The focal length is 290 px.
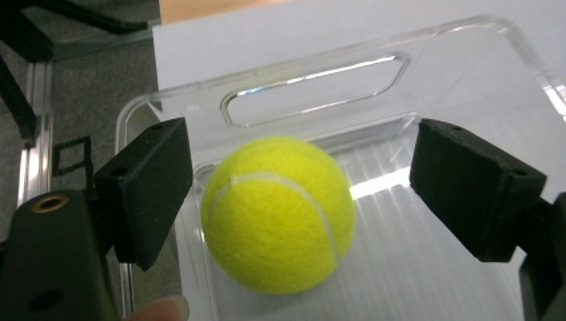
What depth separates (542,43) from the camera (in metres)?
0.207

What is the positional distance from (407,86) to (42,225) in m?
0.201

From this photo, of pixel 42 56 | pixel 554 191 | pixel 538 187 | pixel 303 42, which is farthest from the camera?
pixel 42 56

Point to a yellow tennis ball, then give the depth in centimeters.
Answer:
(279, 214), 10.5 centimeters

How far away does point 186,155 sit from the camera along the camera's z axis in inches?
3.92

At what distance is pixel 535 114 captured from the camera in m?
0.186

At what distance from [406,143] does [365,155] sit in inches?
1.09

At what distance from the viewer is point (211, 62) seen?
0.213 metres

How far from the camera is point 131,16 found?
116.1 centimetres

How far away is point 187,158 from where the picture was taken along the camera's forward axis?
10.0 centimetres

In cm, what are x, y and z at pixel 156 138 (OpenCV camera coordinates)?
(-3.8, -0.7, 8.6)

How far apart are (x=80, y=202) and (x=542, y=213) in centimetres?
11.0

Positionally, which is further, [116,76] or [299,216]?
[116,76]

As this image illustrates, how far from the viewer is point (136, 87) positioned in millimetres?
1036

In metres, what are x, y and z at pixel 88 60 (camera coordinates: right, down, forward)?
(-0.731, -0.376, 1.082)

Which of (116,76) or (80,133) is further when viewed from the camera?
(116,76)

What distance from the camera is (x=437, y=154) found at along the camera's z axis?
9.1 centimetres

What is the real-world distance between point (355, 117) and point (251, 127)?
0.067 m
